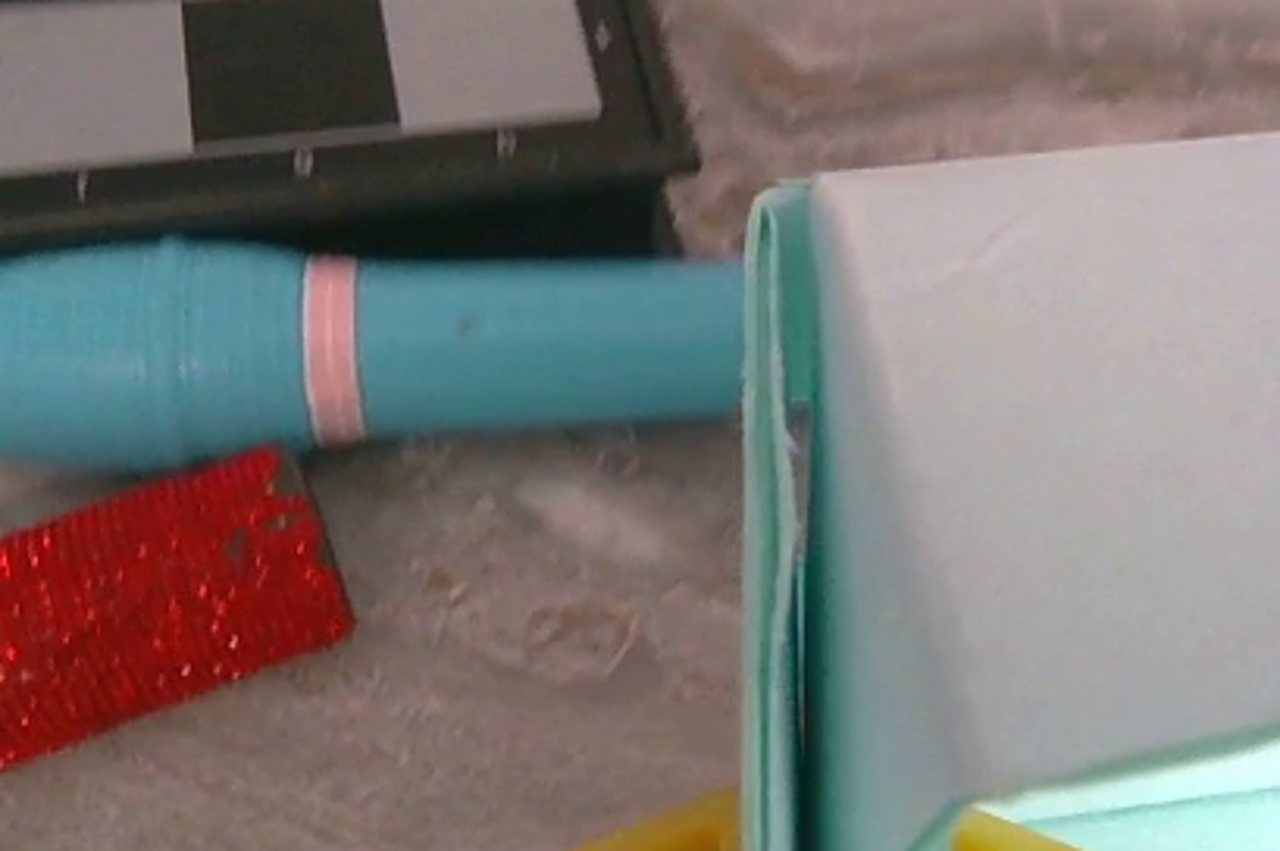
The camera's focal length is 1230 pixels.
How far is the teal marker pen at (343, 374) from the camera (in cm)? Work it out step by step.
Real size ≈ 3.5 cm
Edge pixels: (333, 258), (350, 442)
Apparent size = √((350 − 333)² + (442 − 258)²) = 185 px
Distance from the camera = focal length × real size / apparent size = 1230 × 3.5 / 185 = 23.3 cm
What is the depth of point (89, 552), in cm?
20.4
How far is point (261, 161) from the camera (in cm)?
23.9
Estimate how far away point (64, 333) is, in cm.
21.5
